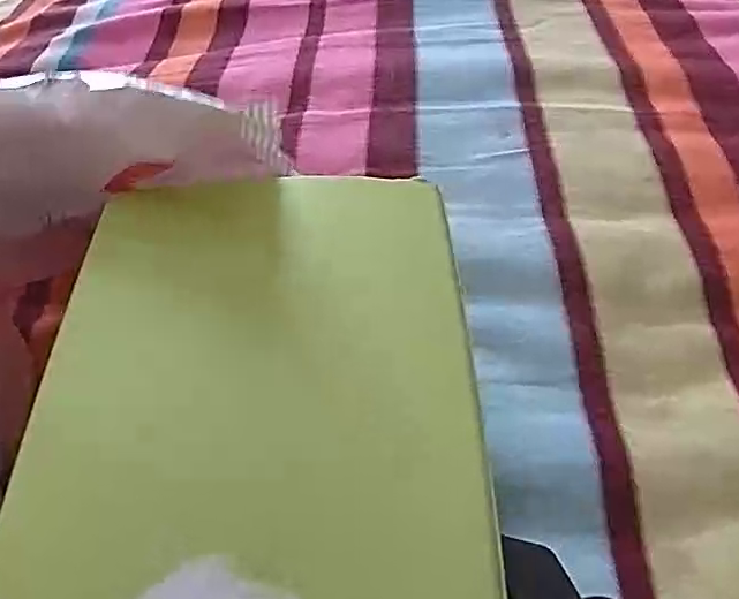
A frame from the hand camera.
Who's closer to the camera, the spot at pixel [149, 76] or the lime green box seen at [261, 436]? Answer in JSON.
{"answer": "lime green box seen at [261, 436]"}
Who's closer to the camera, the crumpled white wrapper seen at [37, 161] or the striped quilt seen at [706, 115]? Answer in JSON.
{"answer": "crumpled white wrapper"}
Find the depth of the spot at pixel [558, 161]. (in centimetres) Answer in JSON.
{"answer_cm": 20.0}
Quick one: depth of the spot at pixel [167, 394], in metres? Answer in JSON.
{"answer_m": 0.076}
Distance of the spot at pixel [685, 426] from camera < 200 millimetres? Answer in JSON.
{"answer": true}
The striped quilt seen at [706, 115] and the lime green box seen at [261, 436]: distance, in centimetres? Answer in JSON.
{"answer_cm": 20.3}
